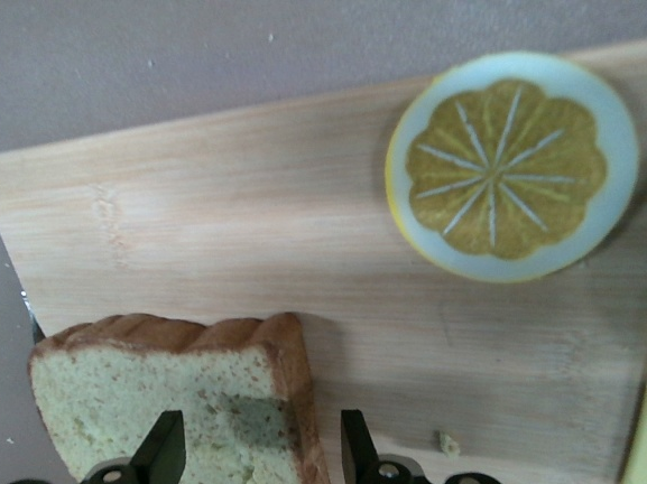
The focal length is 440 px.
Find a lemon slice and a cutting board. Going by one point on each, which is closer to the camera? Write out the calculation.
Lemon slice: pixel (514, 161), depth ≈ 10.8 cm
Cutting board: pixel (247, 212), depth ≈ 14.7 cm
Depths: 10.8 < 14.7
Closer to the camera: lemon slice
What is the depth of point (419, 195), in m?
0.121
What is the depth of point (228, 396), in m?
0.160
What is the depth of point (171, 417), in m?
0.151
